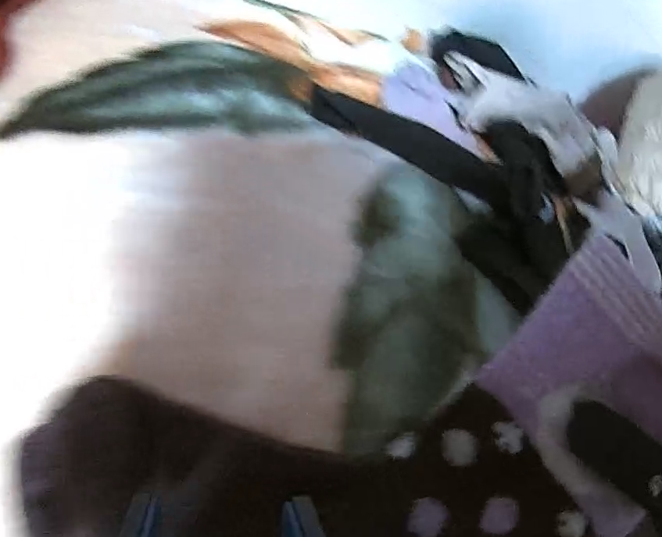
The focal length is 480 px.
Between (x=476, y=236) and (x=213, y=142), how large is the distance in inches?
6.11

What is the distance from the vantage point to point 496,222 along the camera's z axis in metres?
0.289

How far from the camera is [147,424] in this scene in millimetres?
146

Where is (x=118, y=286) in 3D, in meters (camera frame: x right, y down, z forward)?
(-0.080, 0.005, 0.171)

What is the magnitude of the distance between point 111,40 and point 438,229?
0.281 m

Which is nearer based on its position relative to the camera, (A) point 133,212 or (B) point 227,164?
(A) point 133,212

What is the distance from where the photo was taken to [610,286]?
0.133 m

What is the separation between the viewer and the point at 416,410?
206 mm

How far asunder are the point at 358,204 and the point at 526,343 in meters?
0.136

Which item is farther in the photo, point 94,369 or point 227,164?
point 227,164

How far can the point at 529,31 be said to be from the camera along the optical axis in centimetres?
80.2

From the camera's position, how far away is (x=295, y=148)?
0.271m

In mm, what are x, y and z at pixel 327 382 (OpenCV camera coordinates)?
(-1, 46, 190)

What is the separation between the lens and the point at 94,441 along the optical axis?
0.440ft

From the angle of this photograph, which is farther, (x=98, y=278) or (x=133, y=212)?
(x=133, y=212)

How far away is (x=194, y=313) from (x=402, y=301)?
0.103 m

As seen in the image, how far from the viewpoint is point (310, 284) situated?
0.213 metres

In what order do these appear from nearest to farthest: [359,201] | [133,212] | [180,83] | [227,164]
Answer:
[133,212] → [227,164] → [359,201] → [180,83]

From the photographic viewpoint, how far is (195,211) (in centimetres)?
20.8

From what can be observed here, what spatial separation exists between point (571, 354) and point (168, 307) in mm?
145

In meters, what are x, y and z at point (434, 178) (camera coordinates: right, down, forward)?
(0.071, -0.063, 0.318)

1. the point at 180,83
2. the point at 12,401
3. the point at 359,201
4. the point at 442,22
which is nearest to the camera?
the point at 12,401

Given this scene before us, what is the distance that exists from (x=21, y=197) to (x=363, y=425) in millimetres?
176
